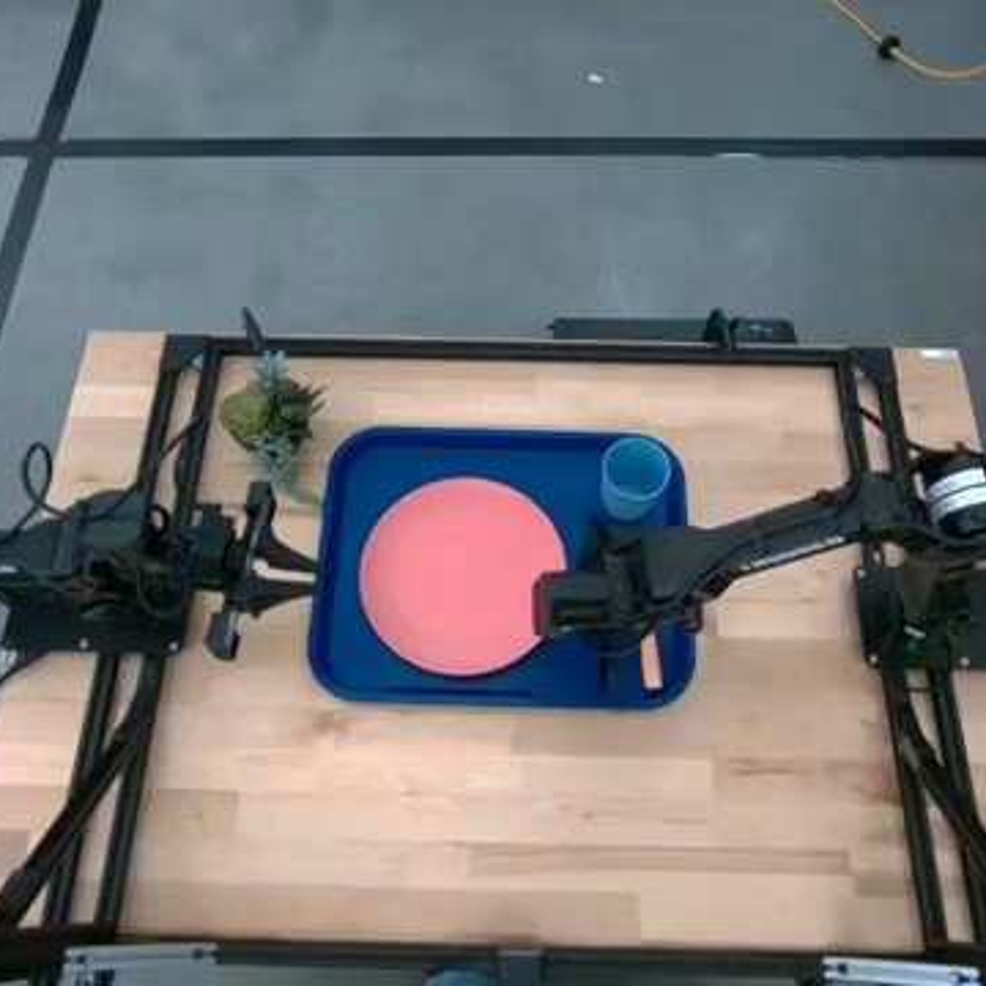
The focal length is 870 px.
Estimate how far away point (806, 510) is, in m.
0.711
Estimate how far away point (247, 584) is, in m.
0.850
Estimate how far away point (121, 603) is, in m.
0.919
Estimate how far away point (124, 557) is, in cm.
81.4
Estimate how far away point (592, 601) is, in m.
0.817
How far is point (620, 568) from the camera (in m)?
0.816
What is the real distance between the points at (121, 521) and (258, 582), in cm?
13.9
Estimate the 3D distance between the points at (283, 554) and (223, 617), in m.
0.089
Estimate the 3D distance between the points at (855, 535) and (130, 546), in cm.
63.3
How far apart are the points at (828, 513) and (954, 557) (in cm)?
10.7
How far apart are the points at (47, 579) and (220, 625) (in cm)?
19.1
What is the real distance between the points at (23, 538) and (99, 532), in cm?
13.9
